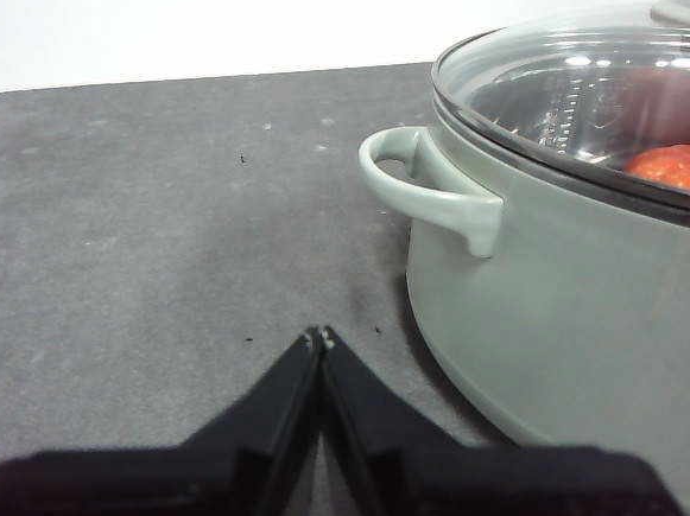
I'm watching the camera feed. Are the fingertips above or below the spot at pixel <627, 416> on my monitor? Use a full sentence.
The fingertips appear above the spot at pixel <627, 416> in the photo.
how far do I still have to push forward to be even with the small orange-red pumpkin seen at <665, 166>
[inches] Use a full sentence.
The along-axis distance from the fingertips to the small orange-red pumpkin seen at <665, 166> works out to 6 in.
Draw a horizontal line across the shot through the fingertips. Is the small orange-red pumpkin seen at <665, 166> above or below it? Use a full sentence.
In the shot, the small orange-red pumpkin seen at <665, 166> is above the fingertips.
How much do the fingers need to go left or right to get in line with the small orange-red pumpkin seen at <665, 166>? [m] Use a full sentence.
The off-center distance of the small orange-red pumpkin seen at <665, 166> from the gripper centerline is 0.17 m right.
